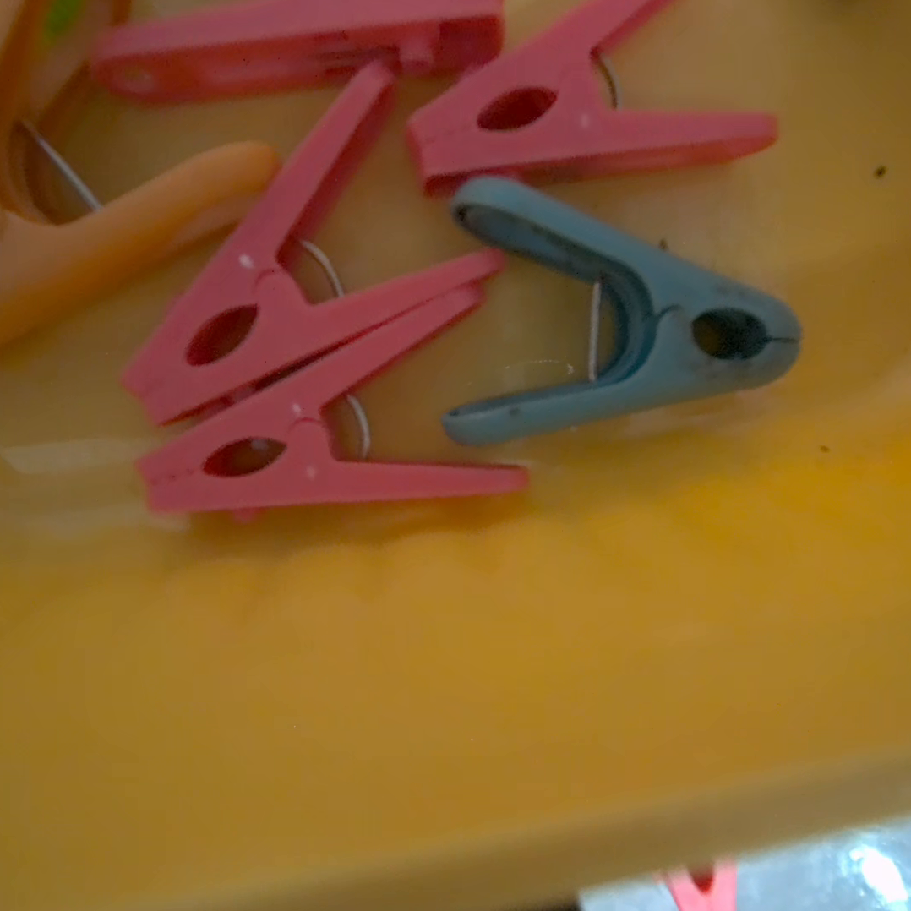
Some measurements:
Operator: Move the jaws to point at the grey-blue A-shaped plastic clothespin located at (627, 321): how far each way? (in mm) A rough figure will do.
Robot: 21mm to the right / 65mm up
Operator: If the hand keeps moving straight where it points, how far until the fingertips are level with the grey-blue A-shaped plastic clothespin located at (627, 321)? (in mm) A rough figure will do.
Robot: 26mm
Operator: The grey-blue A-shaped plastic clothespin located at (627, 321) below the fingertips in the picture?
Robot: no
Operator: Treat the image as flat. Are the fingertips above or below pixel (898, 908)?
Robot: above
